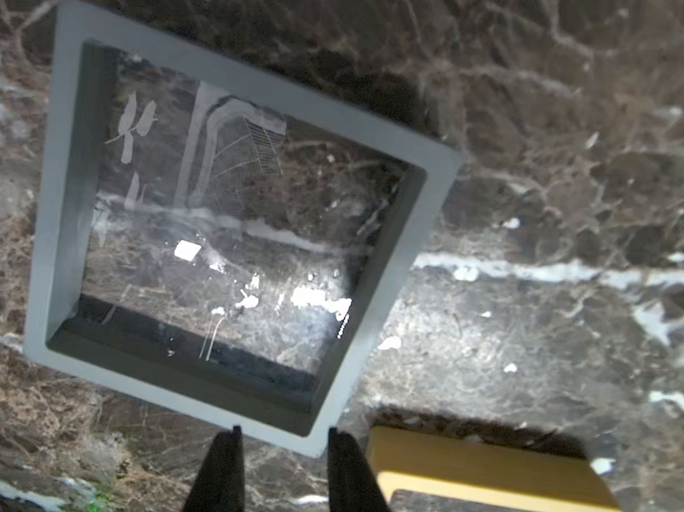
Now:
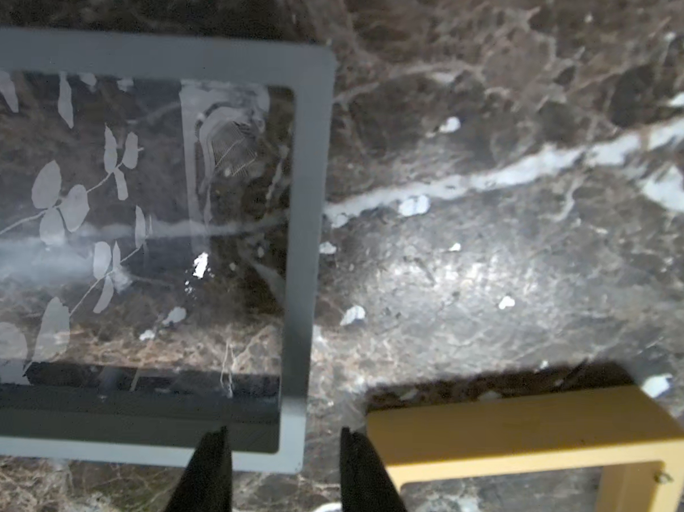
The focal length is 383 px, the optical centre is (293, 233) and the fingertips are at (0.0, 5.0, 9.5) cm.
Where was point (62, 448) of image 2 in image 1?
[130, 385]
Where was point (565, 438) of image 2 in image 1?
[528, 485]
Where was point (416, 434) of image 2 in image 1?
[411, 452]
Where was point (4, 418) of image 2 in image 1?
[83, 345]
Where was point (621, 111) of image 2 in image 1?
[634, 252]
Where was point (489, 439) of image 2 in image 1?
[468, 471]
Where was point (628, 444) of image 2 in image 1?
[575, 502]
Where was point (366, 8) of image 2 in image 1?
[480, 123]
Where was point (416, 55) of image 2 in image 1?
[504, 166]
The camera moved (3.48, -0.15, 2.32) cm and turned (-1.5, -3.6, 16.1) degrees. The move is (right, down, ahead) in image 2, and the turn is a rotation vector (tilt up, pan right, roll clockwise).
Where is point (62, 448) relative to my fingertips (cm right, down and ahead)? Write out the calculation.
Match in image 1: (130, 385)
Lens distortion: small
Without the rotation = (130, 385) rotated by (1.5, 3.6, -16.1) degrees = (204, 405)
Parallax in x = 204 - 62 = 142 px
Pixels from centre = 204 - 293 = -89 px
Depth = (focal length * move right - pixels from centre * move ahead) / parallax = (383 * 3.48 - (-89) * 2.32) / 142 = (1332.84 - (-206.48)) / 142 = 1539.32 / 142 = 10.8 cm
Right of the camera: about -6.5 cm
Down from the camera: about 5.7 cm
Offset = (right, down, depth) - fingertips = (-6.5, 5.7, 10.8) - (0.0, 5.0, 9.5) = (-6.5, 0.7, 1.3) cm
If I closed now, would that point be between the fingertips? no
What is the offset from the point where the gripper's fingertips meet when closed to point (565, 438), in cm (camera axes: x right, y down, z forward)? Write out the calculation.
Match in image 1: (528, 485)
Lens distortion: small
Without the rotation = (528, 485) rotated by (1.5, 3.6, -16.1) degrees = (621, 402)
Parallax in x = 621 - 565 = 56 px
Pixels from centre = 621 - 293 = 328 px
Depth = (focal length * move right - pixels from centre * move ahead) / parallax = (383 * 3.48 - 328 * 2.32) / 56 = (1332.84 - 760.96) / 56 = 571.88 / 56 = 10.2 cm
Right of the camera: about 7.3 cm
Down from the camera: about 5.1 cm
Offset = (right, down, depth) - fingertips = (7.3, 5.1, 10.2) - (0.0, 5.0, 9.5) = (7.3, 0.1, 0.7) cm
If I closed now, would that point be between the fingertips? no
